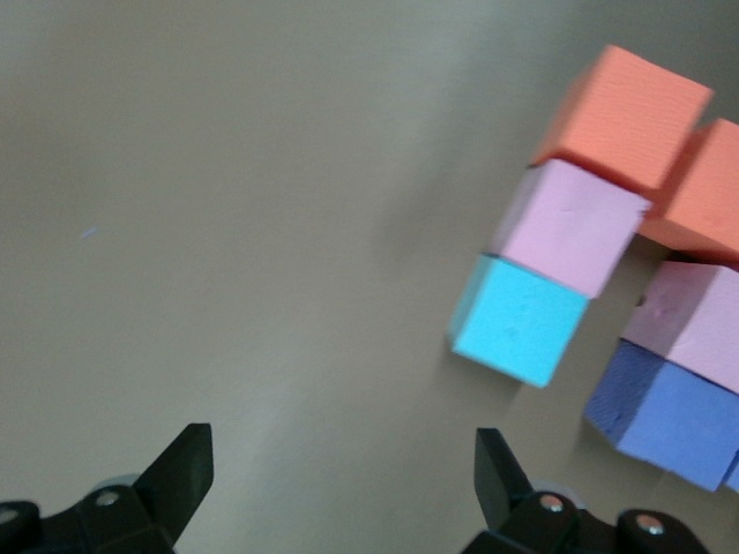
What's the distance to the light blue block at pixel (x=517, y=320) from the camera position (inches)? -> 10.3 inches.
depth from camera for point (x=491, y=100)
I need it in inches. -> 12.2 inches.
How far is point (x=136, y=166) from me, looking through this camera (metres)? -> 0.334 metres.
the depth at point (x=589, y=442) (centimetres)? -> 32.7 centimetres.
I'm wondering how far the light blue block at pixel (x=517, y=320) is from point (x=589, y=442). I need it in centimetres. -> 13.8 centimetres.
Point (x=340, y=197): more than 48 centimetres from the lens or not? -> No.
